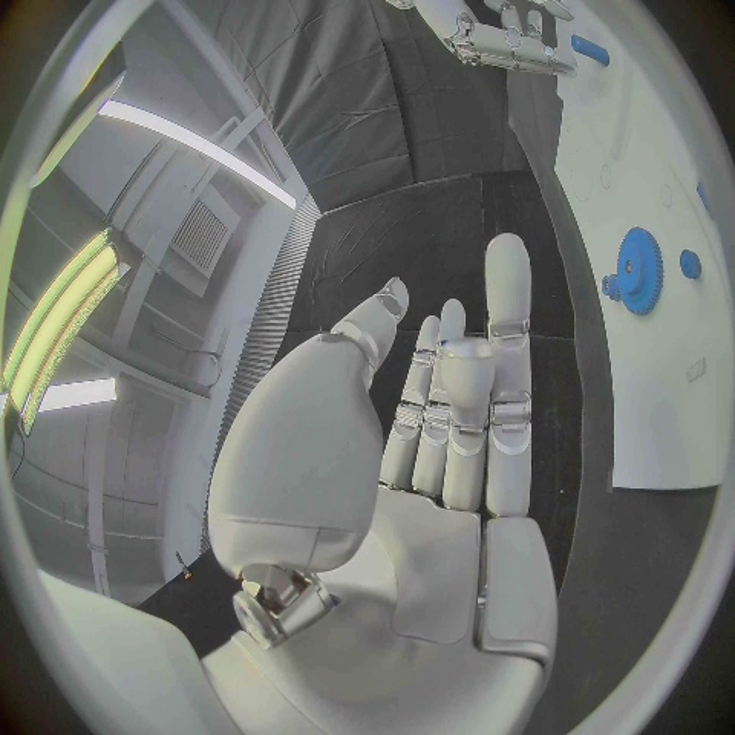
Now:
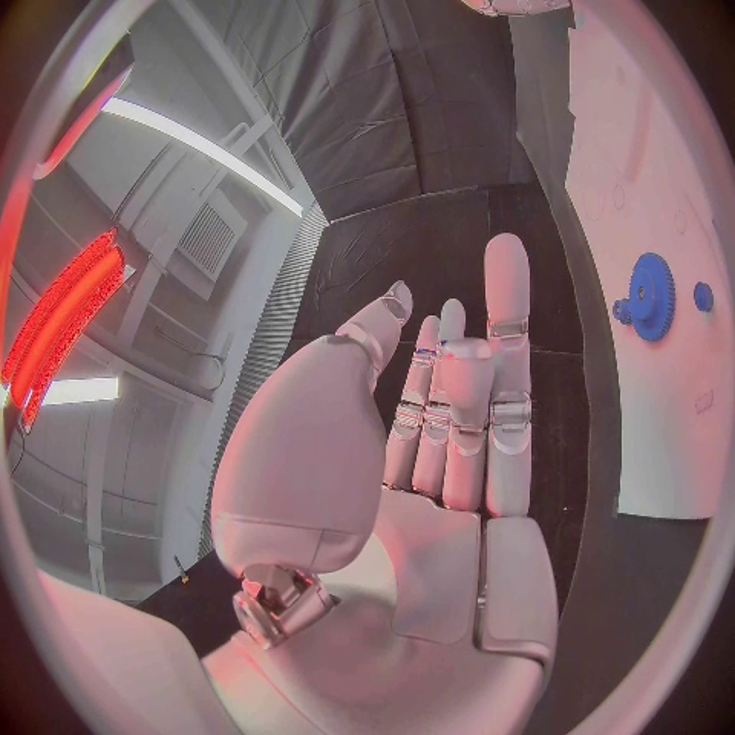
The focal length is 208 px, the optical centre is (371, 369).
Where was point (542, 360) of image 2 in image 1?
[536, 345]
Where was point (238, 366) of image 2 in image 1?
[234, 362]
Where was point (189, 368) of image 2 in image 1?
[185, 366]
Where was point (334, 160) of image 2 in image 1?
[326, 151]
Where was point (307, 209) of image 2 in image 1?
[299, 201]
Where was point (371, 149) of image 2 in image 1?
[363, 139]
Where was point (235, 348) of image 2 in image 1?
[230, 344]
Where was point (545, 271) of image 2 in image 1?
[539, 258]
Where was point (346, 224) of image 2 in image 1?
[340, 214]
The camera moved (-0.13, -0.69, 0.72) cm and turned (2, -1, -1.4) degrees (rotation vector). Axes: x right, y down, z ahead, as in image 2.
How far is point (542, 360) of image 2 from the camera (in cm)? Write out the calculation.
Match in image 1: (536, 345)
Lens distortion: too large to triangulate
Depth: about 61.6 cm
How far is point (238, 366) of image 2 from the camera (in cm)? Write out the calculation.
Match in image 1: (234, 362)
Lens distortion: too large to triangulate
Depth: about 130.3 cm
